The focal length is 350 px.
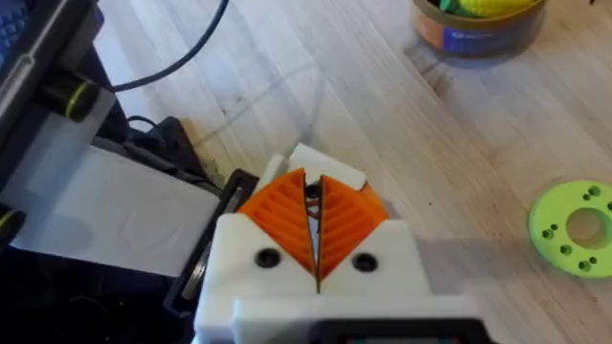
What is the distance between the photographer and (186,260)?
0.215m

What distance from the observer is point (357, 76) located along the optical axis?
42.1 centimetres

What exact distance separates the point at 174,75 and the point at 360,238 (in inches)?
16.82

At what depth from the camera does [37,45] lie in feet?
0.449

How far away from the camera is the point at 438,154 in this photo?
0.382m

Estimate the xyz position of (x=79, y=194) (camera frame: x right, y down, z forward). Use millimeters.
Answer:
(-115, 14, 174)

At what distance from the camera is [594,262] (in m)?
0.317

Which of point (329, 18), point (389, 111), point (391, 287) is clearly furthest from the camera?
point (329, 18)

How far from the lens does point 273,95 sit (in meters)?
0.445

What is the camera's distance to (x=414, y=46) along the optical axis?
0.410m

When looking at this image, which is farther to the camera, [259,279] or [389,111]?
[389,111]

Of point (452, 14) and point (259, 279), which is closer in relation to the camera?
point (259, 279)

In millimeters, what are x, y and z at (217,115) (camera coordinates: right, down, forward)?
(-122, -69, 461)

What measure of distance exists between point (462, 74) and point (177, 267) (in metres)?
0.350

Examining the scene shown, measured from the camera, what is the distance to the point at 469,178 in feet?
1.215

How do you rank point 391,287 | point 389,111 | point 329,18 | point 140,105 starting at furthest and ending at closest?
point 140,105 > point 329,18 > point 389,111 > point 391,287

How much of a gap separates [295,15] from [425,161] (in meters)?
0.251

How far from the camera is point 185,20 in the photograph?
0.500m

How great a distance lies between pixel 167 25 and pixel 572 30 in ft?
1.666

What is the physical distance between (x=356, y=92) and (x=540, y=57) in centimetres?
19.9

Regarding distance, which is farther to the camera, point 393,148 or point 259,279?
point 393,148

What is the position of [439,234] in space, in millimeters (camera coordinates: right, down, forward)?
(136, 71, 368)

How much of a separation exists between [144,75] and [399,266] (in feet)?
1.600
